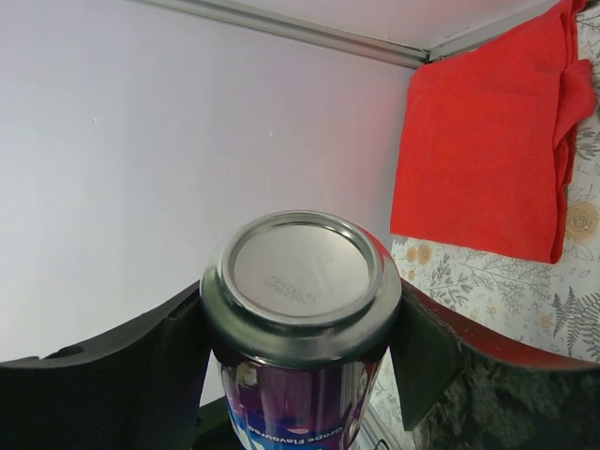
Question: What's the depth to the surface at x=158, y=324, in cm?
Answer: 9.0 centimetres

Question: Distance of the surface at x=172, y=286 from the lens, in cm?
Answer: 71.1 centimetres

Question: depth from camera for the surface at x=54, y=298
Give it in cm.
Answer: 65.9 centimetres

Question: How far off is the surface at x=278, y=77 from whoever took this picture, in cm?
Answer: 68.7 centimetres

